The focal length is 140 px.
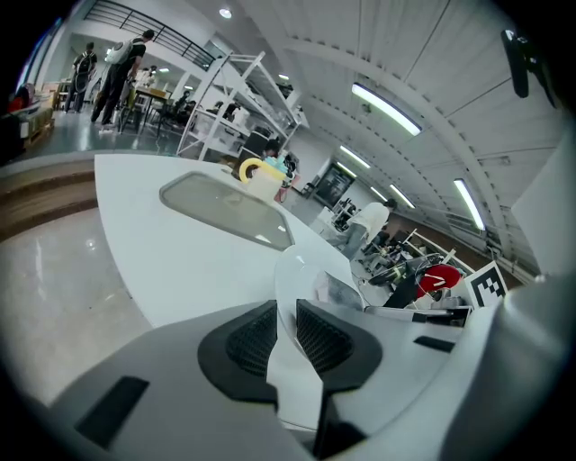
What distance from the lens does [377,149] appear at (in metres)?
3.050

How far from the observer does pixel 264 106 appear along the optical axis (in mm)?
1938

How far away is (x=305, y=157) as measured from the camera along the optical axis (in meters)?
4.604

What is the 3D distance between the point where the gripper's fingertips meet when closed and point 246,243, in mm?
196

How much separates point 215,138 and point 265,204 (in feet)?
5.561

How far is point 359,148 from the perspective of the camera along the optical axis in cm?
367.3

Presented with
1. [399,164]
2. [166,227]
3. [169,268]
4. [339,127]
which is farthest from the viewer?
[339,127]

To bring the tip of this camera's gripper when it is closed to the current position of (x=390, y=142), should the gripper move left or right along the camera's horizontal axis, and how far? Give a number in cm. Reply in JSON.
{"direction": "right", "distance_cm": 243.1}

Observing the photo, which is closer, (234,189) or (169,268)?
(169,268)

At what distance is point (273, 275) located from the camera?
0.834 ft

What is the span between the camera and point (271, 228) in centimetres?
38.6

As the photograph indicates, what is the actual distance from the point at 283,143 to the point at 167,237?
11.146ft

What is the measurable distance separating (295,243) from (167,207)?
33.3 cm

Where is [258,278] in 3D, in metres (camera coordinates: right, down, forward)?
(-0.048, 0.080, 0.227)

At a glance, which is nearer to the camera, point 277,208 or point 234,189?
point 234,189

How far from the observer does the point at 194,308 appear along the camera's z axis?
0.132 m

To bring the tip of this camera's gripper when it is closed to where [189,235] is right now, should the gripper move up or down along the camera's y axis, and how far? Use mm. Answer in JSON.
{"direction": "up", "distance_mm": 49}

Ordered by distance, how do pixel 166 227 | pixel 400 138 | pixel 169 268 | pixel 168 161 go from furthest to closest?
pixel 400 138 > pixel 168 161 > pixel 166 227 > pixel 169 268

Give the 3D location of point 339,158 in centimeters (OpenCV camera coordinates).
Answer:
(191.8, -265.6, 434.4)

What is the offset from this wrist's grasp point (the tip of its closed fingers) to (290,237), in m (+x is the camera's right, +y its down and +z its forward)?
(0.004, -0.040, 0.301)

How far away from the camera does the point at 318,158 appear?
4516 mm

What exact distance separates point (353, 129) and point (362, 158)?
1.262 meters

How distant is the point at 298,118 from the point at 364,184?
10.376 feet

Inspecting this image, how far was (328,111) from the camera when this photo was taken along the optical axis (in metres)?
2.869

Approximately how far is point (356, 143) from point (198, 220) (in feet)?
16.121

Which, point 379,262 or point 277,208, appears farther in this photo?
point 379,262

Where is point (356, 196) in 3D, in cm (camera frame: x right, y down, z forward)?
(249.4, -127.8, 440.7)
